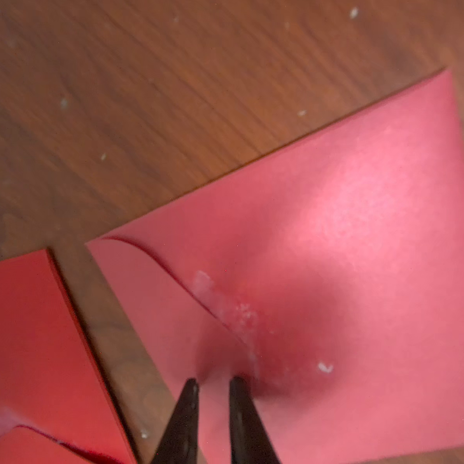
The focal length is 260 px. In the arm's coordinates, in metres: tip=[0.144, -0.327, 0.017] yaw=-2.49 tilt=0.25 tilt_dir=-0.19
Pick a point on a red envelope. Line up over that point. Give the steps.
Red envelope: pixel (306, 276)
Where the gripper would land: (217, 380)
Gap right in the picture: about 0.028 m
Gap up in the picture: about 0.042 m
Picture right, in the arm's axes = (cos(yaw), sin(yaw)) = (cos(-2.49), sin(-2.49)) = (-0.795, -0.606)
Picture up, in the arm's axes = (-sin(yaw), cos(yaw)) = (0.606, -0.795)
Move = gap right * picture right + gap up * picture up = 0.028 * (-0.795, -0.606) + 0.042 * (0.606, -0.795) = (0.003, -0.050) m
Goal = tip + move = (0.144, -0.327) + (0.003, -0.050) = (0.147, -0.377) m
Distance to move = sqrt(0.003^2 + (-0.050)^2) = 0.050 m
Lined up before the move (within 0.02 m)? 0.050 >= 0.02, so no
